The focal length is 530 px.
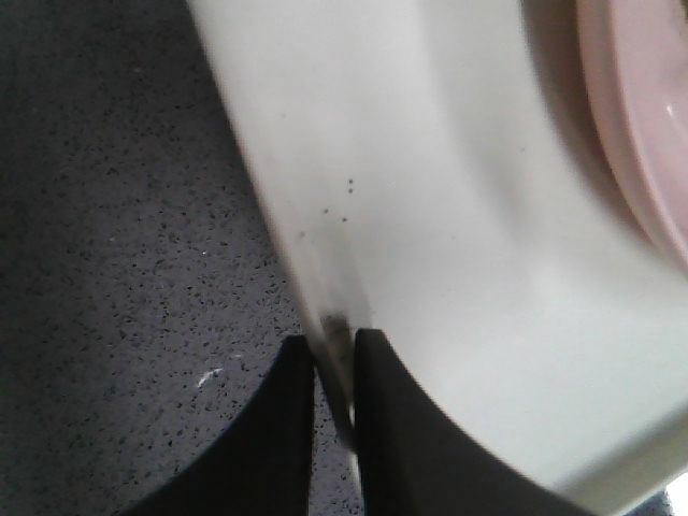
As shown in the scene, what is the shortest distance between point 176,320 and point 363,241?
0.14 metres

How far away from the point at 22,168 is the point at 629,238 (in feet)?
0.76

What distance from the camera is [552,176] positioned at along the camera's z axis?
0.458 feet

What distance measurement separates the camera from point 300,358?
0.10 meters

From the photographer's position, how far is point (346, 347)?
13.1cm

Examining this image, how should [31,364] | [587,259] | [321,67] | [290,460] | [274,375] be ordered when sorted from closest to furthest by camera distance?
[290,460]
[274,375]
[321,67]
[587,259]
[31,364]

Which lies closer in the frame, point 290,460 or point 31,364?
point 290,460

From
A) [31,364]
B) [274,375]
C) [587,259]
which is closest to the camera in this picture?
[274,375]

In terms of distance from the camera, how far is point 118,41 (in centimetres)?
24.2

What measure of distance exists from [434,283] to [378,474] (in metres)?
0.05

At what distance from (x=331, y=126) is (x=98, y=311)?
163mm

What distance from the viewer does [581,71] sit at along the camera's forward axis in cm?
13.9

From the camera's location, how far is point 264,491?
6.2cm

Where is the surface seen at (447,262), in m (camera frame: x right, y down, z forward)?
(0.028, 0.007, 0.130)

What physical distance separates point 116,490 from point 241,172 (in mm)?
152

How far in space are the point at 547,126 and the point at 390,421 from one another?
0.306ft

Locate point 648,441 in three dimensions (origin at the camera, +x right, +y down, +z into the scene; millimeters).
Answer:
(85, 56, 144)

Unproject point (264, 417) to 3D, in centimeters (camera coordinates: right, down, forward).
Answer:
(-1.0, 2.8, 8.1)

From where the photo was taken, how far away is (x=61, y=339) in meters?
0.23

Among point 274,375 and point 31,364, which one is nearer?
point 274,375

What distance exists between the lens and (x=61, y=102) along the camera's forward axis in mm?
234

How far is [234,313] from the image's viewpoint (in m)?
0.25

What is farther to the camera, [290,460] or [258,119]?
[258,119]
